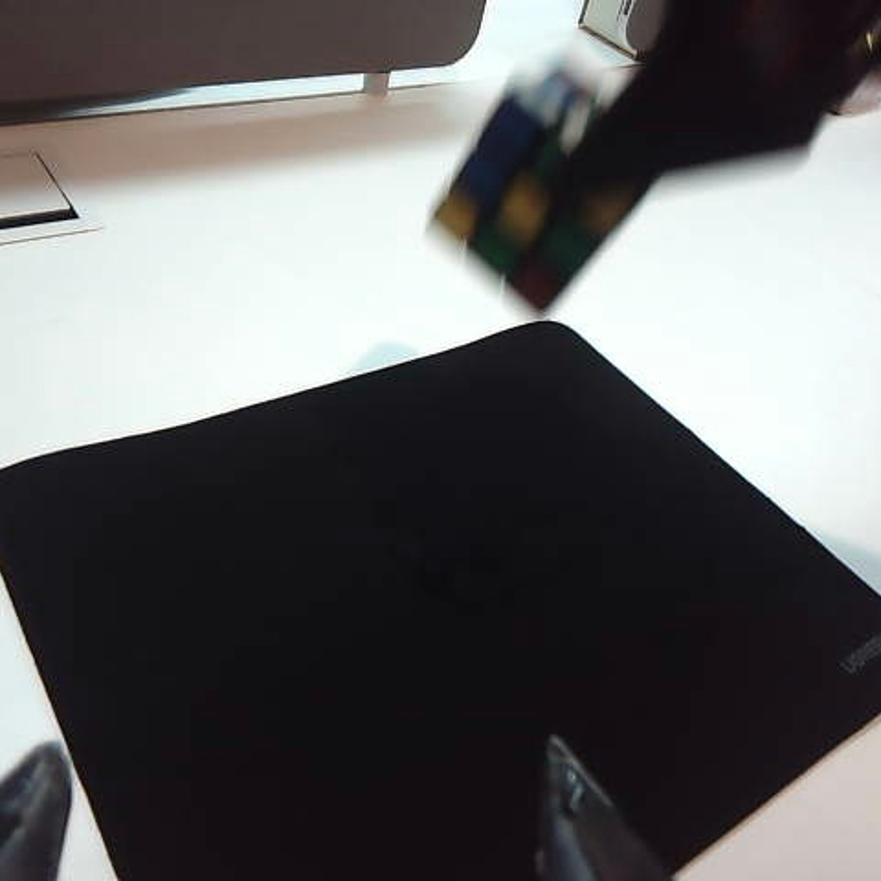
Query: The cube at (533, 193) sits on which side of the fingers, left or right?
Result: Right
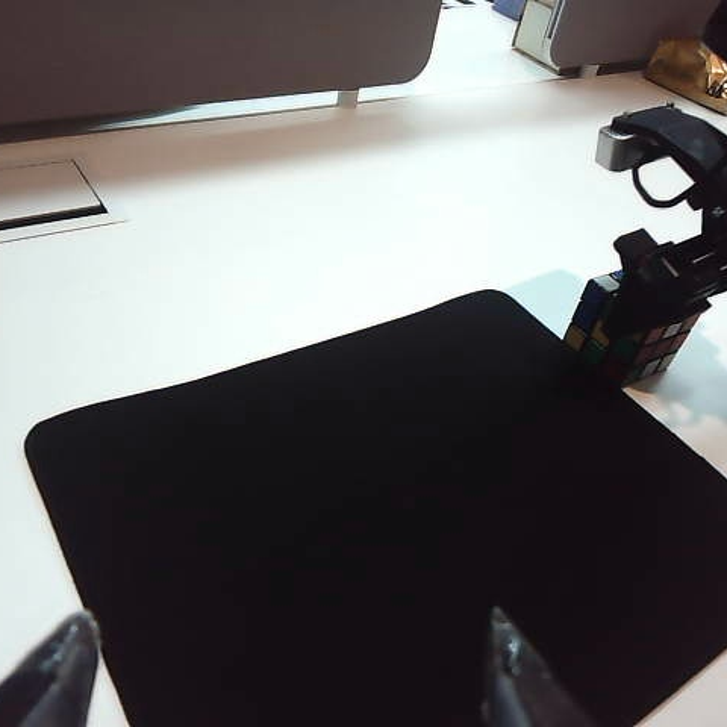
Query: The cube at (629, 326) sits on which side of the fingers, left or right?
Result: Right
